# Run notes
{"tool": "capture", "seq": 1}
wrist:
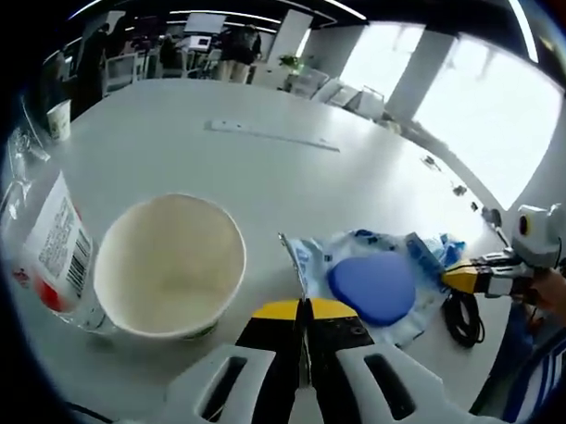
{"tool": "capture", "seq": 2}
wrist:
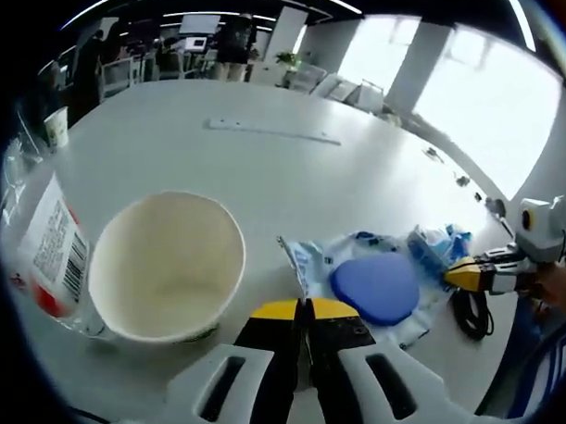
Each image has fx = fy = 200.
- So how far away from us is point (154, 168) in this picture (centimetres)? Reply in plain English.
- In this image, the depth of point (154, 168) is roughly 21.2 cm.
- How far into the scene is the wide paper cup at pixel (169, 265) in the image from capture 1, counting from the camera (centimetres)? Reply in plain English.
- Seen from the camera, the wide paper cup at pixel (169, 265) in the image from capture 1 lies at a depth of 9.9 cm.
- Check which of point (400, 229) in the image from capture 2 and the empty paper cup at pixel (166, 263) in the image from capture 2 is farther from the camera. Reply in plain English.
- Between point (400, 229) in the image from capture 2 and the empty paper cup at pixel (166, 263) in the image from capture 2, the object deeper in the scene is point (400, 229) in the image from capture 2.
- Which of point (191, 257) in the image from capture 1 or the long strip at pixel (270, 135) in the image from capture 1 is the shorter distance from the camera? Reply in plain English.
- Between point (191, 257) in the image from capture 1 and the long strip at pixel (270, 135) in the image from capture 1, the one more in the foreground is point (191, 257) in the image from capture 1.
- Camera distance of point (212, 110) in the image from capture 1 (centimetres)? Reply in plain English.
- The distance between the lens and point (212, 110) in the image from capture 1 is 40.5 cm.
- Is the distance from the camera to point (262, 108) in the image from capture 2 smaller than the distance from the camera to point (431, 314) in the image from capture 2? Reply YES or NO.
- NO.
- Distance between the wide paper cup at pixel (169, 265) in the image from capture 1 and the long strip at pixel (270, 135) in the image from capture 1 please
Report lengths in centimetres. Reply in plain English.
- distance from the wide paper cup at pixel (169, 265) in the image from capture 1 to the long strip at pixel (270, 135) in the image from capture 1 is roughly 33.2 cm
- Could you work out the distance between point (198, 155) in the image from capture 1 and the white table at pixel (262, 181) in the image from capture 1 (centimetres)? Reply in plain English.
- In the real scene, point (198, 155) in the image from capture 1 and the white table at pixel (262, 181) in the image from capture 1 are separated by 10.6 cm, point to point.
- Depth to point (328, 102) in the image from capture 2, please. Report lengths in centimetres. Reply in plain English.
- The distance between the lens and point (328, 102) in the image from capture 2 is 83.6 cm.
